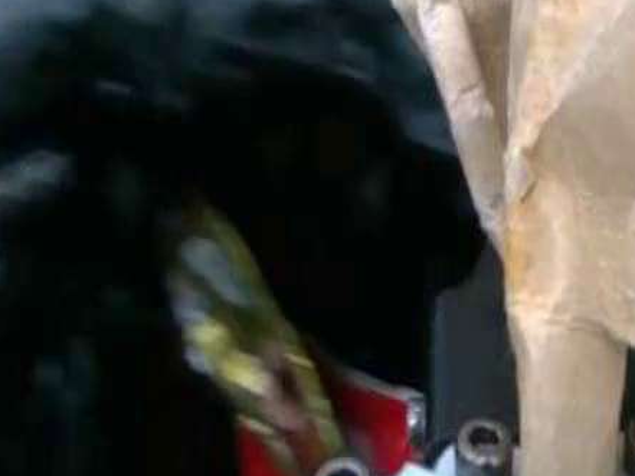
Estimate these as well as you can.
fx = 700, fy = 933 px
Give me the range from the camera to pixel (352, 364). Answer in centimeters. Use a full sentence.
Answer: The distance between the lens and pixel (352, 364) is 38.8 centimeters.
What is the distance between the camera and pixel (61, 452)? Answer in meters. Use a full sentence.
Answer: The camera sees pixel (61, 452) at a depth of 0.285 meters.
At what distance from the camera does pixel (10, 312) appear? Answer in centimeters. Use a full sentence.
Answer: The distance between the lens and pixel (10, 312) is 25.5 centimeters.
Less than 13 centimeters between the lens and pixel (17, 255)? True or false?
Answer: false
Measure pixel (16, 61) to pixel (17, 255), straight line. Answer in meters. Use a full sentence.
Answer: Measured in 3D, the distance from pixel (16, 61) to pixel (17, 255) is 0.047 meters.
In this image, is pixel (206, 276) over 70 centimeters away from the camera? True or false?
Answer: false
